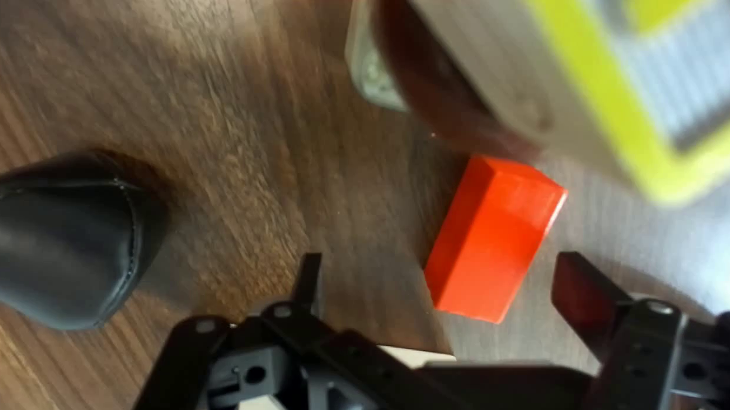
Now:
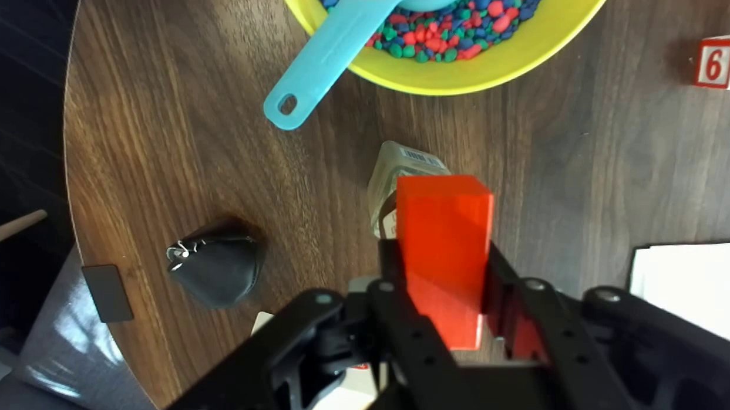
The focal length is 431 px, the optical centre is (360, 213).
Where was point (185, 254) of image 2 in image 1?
out of view
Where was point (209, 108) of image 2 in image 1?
out of view
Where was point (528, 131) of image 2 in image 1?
out of view
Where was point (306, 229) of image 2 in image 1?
[242, 157]
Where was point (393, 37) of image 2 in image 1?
out of view
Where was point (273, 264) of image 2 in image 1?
[195, 231]
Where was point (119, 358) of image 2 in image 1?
hidden
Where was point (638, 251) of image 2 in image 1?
out of view
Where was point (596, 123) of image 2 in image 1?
out of view
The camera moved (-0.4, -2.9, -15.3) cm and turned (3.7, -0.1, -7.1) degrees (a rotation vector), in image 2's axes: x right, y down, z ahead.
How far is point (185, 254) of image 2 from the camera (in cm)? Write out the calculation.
Match in image 1: out of view, so can't triangulate
Estimated depth ≈ 27.0 cm
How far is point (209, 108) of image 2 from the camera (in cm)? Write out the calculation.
Match in image 1: out of view, so can't triangulate
Estimated depth ≈ 29.1 cm
